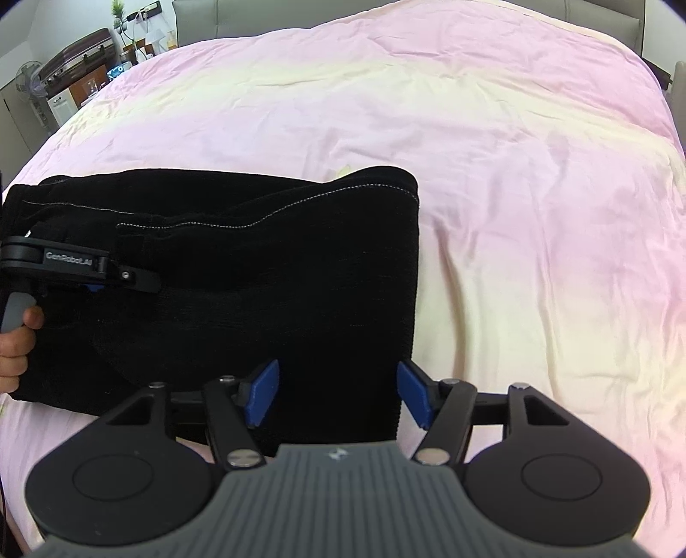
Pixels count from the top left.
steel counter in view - False
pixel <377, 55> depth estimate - 21.2 inches
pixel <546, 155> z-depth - 12.1 inches
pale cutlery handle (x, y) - No pale cutlery handle visible
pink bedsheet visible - True
